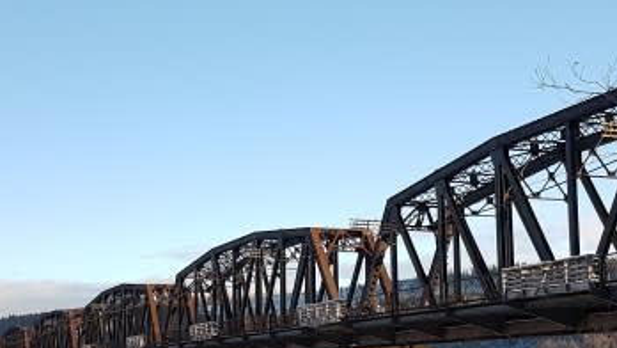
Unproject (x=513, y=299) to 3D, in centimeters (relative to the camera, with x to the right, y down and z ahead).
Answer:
(653, 398, 3251)

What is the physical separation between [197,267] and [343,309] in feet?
102

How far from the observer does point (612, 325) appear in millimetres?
30548

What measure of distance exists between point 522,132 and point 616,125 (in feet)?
19.5

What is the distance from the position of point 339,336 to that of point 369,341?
165cm

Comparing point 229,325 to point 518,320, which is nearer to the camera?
point 518,320

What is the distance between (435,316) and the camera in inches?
1555

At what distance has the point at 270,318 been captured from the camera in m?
59.3

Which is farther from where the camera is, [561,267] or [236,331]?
[236,331]

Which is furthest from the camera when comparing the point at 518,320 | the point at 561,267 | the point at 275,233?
the point at 275,233

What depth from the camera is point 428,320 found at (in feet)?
133

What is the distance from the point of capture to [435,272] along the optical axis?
43650 millimetres

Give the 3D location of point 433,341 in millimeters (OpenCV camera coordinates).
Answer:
(5450, 7299, 44570)

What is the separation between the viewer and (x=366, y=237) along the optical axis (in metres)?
56.1

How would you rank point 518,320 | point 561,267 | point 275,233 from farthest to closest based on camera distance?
1. point 275,233
2. point 518,320
3. point 561,267

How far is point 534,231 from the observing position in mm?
31417

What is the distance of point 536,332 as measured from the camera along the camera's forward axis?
35846mm

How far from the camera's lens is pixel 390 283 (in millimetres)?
47591

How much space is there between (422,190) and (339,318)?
9783 mm

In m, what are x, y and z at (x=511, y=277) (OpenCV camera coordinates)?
(6.67, 3.40, 33.54)

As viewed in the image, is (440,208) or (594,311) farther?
(440,208)

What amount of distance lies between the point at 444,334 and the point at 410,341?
3904mm

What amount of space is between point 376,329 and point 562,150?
1488cm
